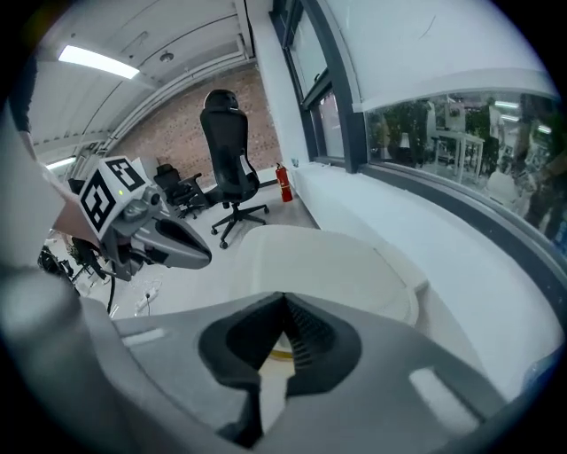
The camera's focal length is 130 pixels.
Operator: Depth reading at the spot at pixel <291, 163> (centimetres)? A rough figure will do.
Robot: ~151 cm
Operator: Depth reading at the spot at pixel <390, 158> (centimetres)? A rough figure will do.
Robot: ~56 cm
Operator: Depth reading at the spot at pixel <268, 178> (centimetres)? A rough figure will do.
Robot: ~273 cm
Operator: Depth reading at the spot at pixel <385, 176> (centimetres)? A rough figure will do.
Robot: ~52 cm
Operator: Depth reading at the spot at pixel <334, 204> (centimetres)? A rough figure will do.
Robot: ~52 cm
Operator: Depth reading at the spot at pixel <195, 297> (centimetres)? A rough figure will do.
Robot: ~71 cm
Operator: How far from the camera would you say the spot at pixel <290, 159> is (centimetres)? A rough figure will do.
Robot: ~153 cm
